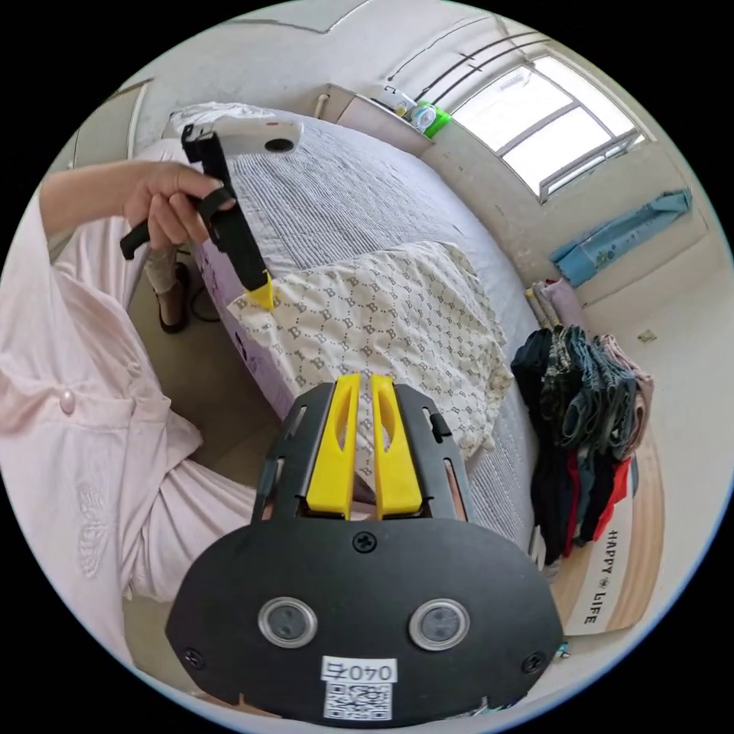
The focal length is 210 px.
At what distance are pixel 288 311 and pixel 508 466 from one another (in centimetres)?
52.0

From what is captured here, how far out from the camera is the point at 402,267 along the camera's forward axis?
30.3 centimetres

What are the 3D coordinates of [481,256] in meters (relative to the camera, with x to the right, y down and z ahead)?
(0.545, -0.578, 0.860)

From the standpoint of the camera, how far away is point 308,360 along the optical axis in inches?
7.85

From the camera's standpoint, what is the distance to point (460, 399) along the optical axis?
285mm

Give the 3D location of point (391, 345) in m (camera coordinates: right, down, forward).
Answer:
(0.027, -0.038, 0.255)

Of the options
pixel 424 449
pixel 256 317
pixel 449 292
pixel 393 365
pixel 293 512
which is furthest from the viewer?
pixel 449 292

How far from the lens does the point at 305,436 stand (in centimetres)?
7.9

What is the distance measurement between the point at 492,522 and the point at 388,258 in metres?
0.513

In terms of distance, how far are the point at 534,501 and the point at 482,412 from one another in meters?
0.452

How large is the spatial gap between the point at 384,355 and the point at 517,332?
0.795 meters

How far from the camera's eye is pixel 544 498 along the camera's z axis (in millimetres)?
418

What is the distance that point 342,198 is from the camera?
0.380 m

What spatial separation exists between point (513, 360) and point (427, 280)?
0.478 m

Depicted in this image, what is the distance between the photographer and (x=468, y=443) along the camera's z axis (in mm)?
259

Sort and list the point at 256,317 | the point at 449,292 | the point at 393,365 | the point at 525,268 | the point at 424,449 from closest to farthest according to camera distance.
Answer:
1. the point at 424,449
2. the point at 256,317
3. the point at 393,365
4. the point at 449,292
5. the point at 525,268

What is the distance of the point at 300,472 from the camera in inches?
2.60

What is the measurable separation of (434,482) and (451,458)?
0.041 feet

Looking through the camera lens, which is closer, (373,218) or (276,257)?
(276,257)

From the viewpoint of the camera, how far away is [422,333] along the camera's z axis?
29.1cm

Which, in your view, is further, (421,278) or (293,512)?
(421,278)

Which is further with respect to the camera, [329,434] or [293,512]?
[329,434]

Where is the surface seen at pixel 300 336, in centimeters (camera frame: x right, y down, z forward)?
(-6.5, -3.8, 19.9)
